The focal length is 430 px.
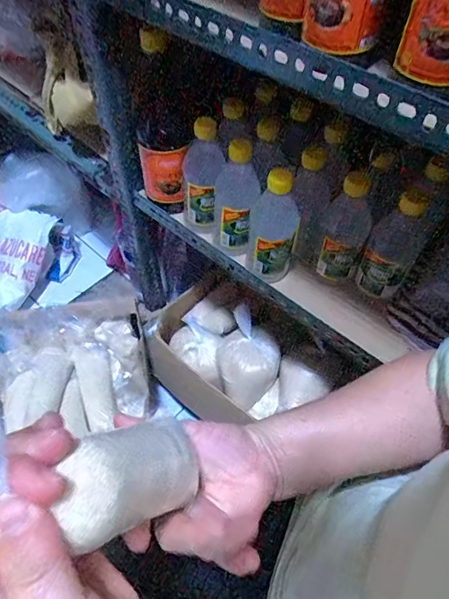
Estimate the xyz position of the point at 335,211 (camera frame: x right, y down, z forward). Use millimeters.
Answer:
(140, -111, 540)

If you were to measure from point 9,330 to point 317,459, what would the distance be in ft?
2.099

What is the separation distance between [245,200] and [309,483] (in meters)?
0.374

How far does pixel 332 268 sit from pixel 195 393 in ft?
1.279

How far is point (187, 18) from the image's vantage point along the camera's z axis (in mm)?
393

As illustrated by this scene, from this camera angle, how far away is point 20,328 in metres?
0.782

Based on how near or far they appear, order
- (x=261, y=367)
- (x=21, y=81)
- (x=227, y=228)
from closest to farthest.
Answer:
(x=227, y=228), (x=261, y=367), (x=21, y=81)

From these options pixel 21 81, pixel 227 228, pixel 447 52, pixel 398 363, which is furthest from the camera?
pixel 21 81

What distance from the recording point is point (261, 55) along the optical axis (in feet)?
1.198

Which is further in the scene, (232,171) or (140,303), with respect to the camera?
(140,303)

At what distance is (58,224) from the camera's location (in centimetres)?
103.6

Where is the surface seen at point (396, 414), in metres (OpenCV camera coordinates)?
(0.137, 0.092, 0.342)

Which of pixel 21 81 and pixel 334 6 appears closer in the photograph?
pixel 334 6

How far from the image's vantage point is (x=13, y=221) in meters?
1.029

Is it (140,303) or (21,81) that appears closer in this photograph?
(21,81)

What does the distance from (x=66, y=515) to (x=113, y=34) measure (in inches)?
21.24

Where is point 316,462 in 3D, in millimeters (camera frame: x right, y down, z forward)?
(73, 128, 338)

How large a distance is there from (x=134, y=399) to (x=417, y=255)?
54.3 cm

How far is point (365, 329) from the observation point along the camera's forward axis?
58.1 cm

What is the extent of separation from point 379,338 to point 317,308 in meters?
0.090

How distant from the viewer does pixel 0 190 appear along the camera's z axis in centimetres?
105.3

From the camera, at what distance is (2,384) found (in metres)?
0.741

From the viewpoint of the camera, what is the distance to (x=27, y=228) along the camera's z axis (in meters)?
1.028
